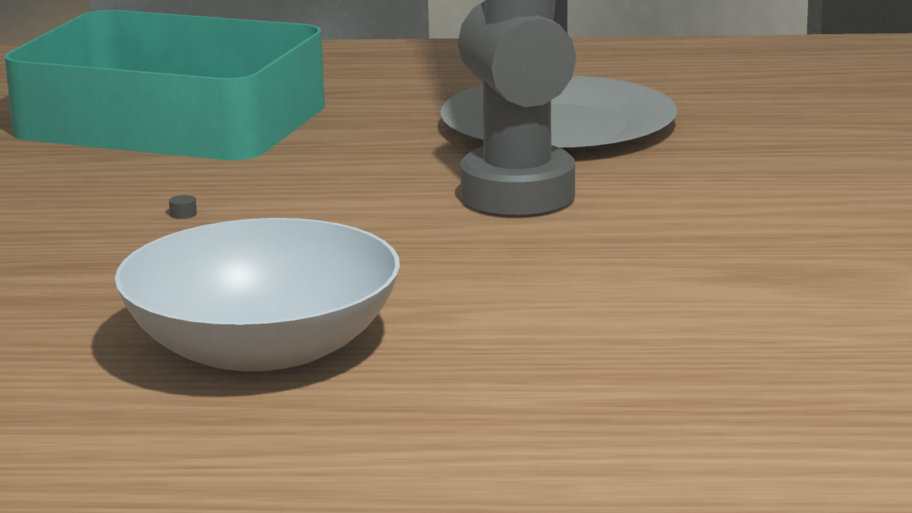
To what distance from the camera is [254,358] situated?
1345 millimetres

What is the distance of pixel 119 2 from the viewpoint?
310.4cm

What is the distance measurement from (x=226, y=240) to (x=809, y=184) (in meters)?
0.501

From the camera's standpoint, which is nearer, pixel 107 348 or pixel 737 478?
pixel 737 478

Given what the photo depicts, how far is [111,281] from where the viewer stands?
1543mm

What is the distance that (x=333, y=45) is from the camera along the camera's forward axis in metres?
2.118

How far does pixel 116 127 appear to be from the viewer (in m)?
1.819

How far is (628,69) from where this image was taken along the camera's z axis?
6.620 ft

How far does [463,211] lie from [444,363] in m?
0.289

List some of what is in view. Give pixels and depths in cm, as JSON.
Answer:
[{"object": "bowl", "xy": [258, 290], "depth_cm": 148.3}]

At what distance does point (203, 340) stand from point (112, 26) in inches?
28.72

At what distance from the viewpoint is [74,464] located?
1.271m

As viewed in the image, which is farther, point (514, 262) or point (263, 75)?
point (263, 75)

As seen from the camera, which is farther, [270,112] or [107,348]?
[270,112]

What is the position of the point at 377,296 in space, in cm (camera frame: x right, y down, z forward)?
(-5.1, 2.6, 136.5)

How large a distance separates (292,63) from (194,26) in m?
0.160

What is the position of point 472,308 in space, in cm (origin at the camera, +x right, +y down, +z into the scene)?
(1.1, 3.7, 148.0)

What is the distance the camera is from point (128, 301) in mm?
1361
